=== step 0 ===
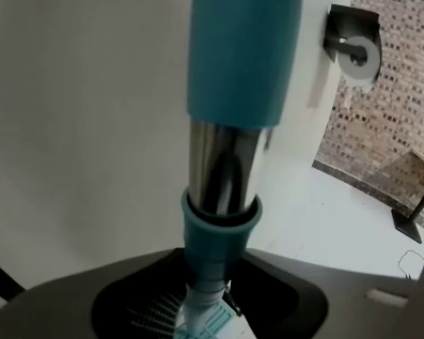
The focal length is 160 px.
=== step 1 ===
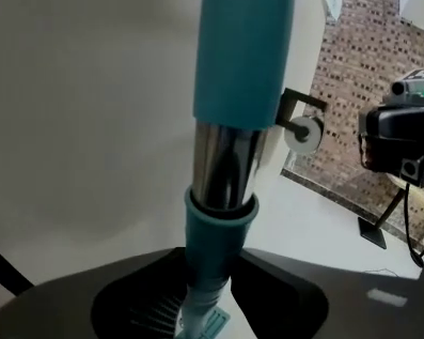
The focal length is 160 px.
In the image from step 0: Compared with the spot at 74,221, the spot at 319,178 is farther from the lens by 172.3 cm.
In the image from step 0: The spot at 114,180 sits 9.8 cm from the camera.
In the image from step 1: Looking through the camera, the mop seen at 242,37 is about 3.5 cm away.
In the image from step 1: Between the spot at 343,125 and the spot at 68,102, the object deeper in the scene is the spot at 343,125.
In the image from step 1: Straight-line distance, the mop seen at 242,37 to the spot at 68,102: 10.7 cm.
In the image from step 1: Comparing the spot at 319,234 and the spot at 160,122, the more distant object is the spot at 319,234.
